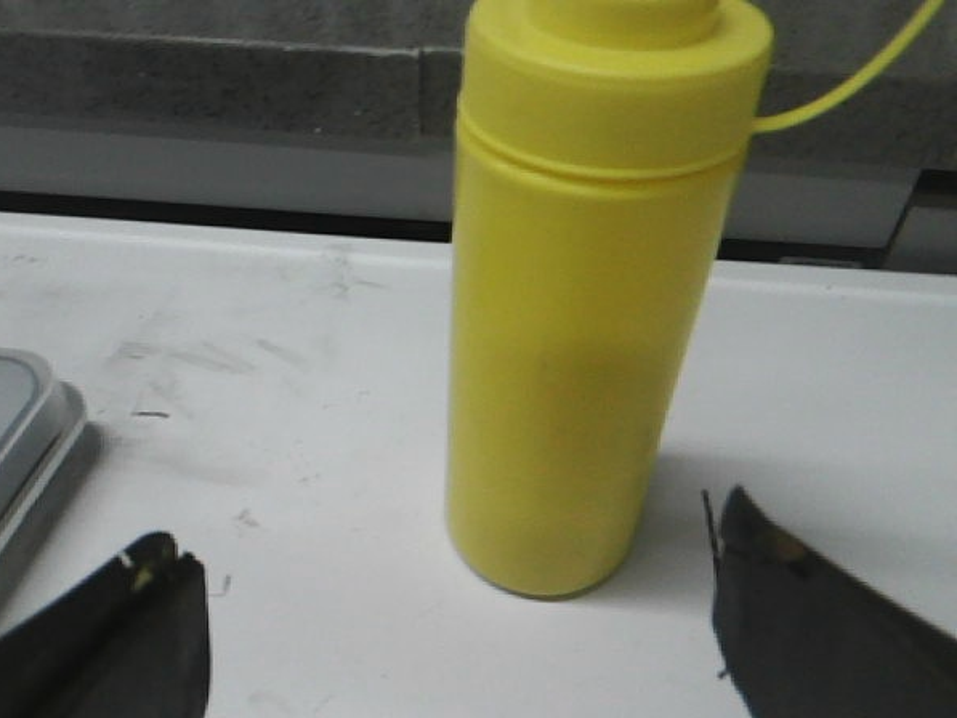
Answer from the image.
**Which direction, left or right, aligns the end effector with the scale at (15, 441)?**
left

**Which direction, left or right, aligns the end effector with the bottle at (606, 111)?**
right

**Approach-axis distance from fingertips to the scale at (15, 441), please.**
12.2 cm

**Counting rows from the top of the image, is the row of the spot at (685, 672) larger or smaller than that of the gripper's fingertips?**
larger

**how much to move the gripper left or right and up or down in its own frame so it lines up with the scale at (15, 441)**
left: 13.4 cm / down: 3.7 cm

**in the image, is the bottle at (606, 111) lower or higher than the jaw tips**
higher

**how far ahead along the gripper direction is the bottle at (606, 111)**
4.5 cm

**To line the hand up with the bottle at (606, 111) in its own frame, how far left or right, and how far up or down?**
right: 2.5 cm / up: 6.4 cm

